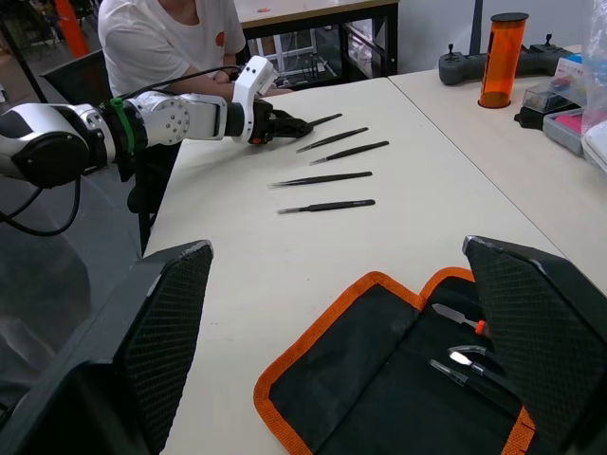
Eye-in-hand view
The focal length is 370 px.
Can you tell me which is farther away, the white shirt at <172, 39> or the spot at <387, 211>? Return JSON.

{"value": "white shirt at <172, 39>"}

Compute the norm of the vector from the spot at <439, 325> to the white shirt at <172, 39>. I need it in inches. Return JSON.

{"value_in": 37.7}

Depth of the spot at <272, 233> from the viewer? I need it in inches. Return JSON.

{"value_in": 15.6}

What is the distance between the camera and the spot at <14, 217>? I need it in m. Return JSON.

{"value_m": 0.392}

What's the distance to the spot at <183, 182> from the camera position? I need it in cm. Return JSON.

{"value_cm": 51.2}

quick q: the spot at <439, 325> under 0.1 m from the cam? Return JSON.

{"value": false}

